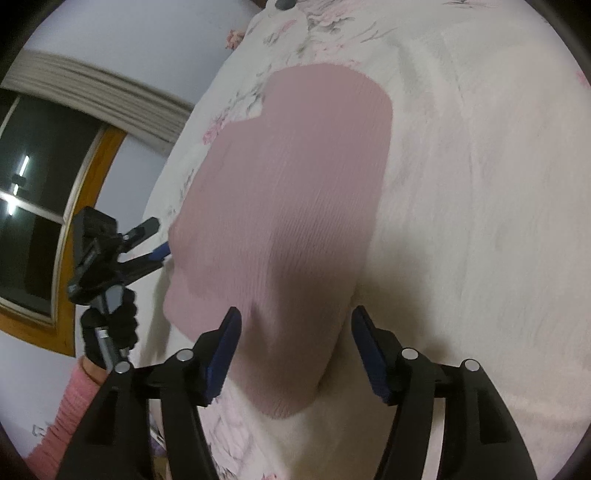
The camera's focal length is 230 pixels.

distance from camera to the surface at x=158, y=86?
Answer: I'd estimate 34.8 inches.
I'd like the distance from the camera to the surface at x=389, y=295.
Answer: I'd estimate 5.0 inches.
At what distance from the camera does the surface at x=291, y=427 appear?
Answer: Somewhere near 5.2 inches.
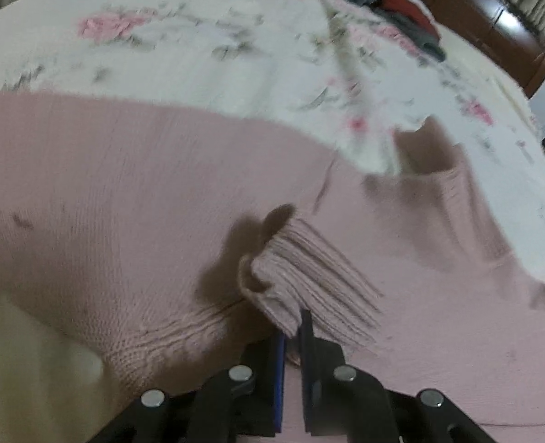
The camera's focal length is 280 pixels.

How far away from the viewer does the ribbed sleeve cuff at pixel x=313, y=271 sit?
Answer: It's about 5.0 inches away.
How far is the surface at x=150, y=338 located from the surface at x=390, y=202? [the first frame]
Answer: Approximately 19.0 inches.
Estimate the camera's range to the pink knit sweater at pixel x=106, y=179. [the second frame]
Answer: The camera is 5.0 inches from the pink knit sweater at pixel x=106, y=179.
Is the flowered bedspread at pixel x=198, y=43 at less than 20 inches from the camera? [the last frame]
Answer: Yes.
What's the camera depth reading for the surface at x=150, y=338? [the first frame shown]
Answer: Looks like 14.7 inches.
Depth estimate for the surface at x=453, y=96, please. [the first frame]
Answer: The depth is 4.8 inches.
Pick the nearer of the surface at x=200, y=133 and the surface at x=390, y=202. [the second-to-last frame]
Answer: Closer: the surface at x=390, y=202
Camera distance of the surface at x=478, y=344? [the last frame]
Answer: It's 6.2 inches away.
